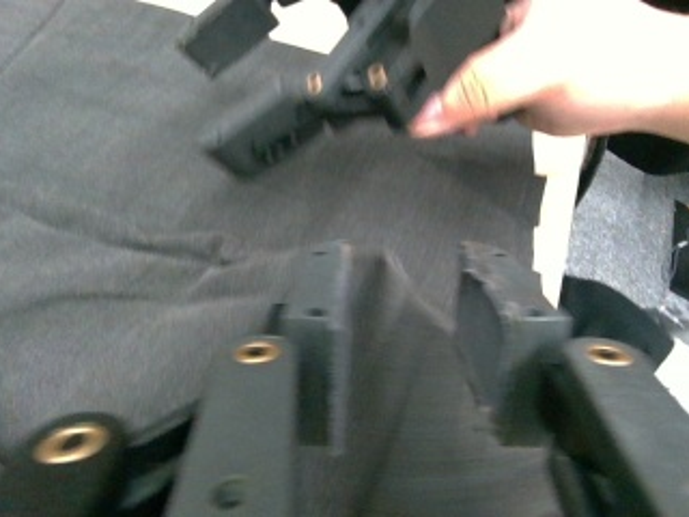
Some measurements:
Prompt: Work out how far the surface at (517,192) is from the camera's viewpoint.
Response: 26.8 centimetres

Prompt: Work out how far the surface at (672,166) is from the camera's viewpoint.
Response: 113.0 centimetres

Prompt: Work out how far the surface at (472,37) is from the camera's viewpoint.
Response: 14.2 centimetres

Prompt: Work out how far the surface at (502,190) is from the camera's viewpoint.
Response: 26.7 centimetres

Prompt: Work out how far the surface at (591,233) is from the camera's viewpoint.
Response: 107.0 centimetres

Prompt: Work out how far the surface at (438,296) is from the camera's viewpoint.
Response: 22.2 centimetres

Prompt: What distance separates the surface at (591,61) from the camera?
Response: 16.6 centimetres

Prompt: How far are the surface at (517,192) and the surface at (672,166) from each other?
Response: 114.3 centimetres

